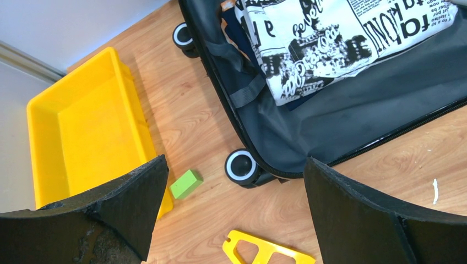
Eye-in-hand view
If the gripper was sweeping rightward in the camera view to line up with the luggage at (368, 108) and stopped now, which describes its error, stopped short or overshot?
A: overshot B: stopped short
B: stopped short
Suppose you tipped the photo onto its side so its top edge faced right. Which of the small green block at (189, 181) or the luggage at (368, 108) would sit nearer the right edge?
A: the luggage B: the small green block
A: the luggage
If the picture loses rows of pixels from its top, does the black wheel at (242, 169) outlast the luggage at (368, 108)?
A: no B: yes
B: yes
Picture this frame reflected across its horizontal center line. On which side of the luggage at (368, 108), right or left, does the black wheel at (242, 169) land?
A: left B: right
A: left
